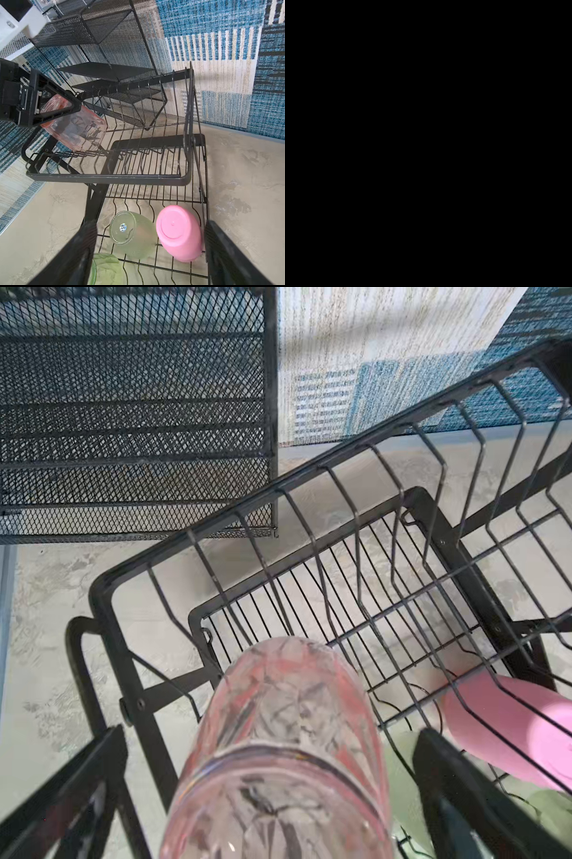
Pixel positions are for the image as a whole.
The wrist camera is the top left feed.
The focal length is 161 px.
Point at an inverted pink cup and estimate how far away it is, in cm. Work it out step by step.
Location: (179, 234)
Edge pixels: (160, 242), (199, 225)
Size in pixels = sqrt((199 - 160)**2 + (242 - 225)**2) = 43 px
Physical size ~ 6.7 cm
Distance = focal length * physical size / size in pixels = 161 * 6.7 / 43 = 25.1 cm
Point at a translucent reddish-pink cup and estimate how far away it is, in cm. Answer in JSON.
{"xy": [77, 128], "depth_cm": 28.1}
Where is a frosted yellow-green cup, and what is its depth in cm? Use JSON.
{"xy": [132, 234], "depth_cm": 27.5}
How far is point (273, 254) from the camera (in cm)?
29.2
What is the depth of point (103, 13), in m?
0.398
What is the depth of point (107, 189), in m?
0.481
